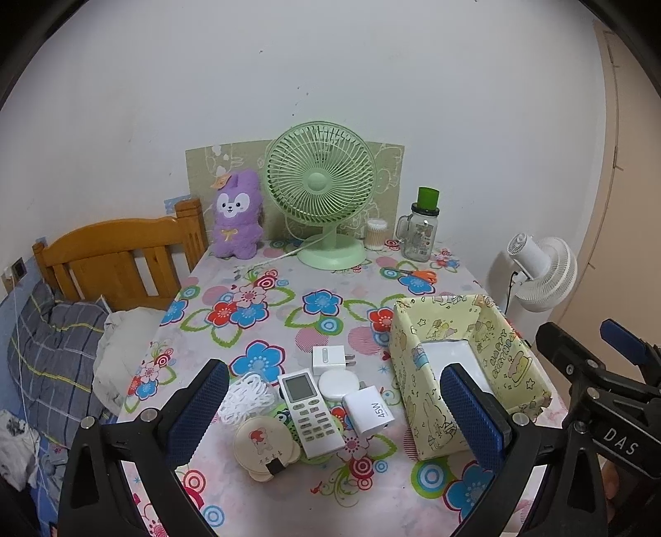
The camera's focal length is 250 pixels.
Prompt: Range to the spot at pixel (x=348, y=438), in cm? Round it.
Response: 27 cm

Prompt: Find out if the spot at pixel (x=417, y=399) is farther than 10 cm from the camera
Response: yes

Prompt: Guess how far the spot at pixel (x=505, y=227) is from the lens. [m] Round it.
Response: 0.75 m

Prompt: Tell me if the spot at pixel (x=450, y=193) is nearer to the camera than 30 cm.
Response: no

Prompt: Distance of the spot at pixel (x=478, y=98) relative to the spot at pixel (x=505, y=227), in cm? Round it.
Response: 47 cm

